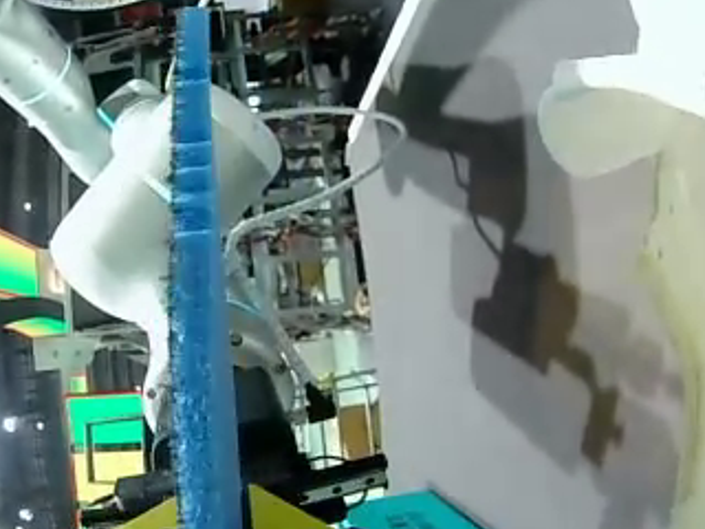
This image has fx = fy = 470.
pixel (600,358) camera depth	11.7 inches.
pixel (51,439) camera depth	218.2 inches.
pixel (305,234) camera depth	93.7 inches.
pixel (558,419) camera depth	13.5 inches.
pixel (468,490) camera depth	19.5 inches.
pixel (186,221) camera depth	3.0 inches.
